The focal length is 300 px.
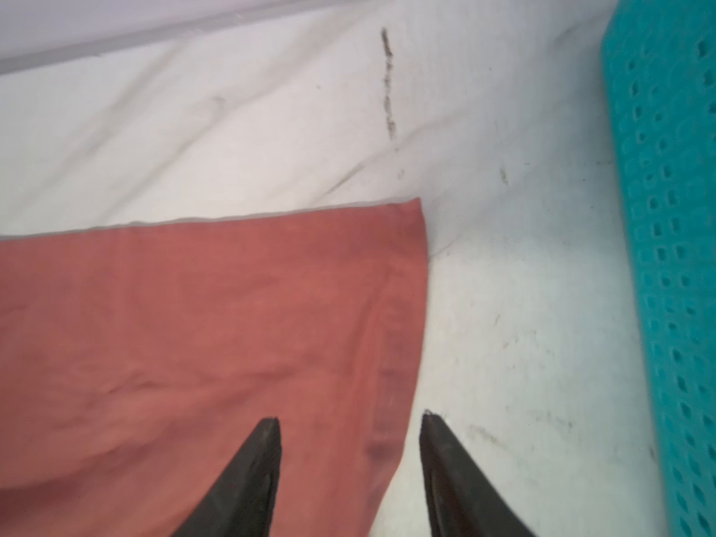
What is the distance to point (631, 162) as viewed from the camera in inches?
6.14

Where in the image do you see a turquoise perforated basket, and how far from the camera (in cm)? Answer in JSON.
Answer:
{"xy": [703, 232], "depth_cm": 11.8}

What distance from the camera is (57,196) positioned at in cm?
21.6

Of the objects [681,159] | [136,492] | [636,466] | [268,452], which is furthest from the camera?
[136,492]

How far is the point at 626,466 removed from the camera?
0.17 metres

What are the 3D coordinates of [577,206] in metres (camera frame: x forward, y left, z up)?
(0.175, -0.124, 0.033)

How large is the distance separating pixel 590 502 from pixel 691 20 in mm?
208

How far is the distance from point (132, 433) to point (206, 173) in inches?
6.72

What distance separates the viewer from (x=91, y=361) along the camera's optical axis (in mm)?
204

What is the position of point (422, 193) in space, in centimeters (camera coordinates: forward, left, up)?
(18.5, -3.9, 4.3)

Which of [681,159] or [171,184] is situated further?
[171,184]

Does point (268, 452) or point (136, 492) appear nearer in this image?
point (268, 452)

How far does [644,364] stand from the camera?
0.17 metres

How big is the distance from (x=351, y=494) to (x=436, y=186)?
179 millimetres

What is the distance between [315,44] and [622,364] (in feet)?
0.84

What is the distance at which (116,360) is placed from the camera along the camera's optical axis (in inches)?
7.97

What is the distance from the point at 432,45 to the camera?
0.19 meters

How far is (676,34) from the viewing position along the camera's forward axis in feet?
0.40
